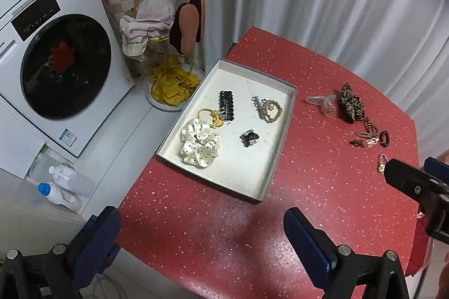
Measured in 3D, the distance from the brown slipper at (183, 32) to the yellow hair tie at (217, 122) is 48.4 centimetres.
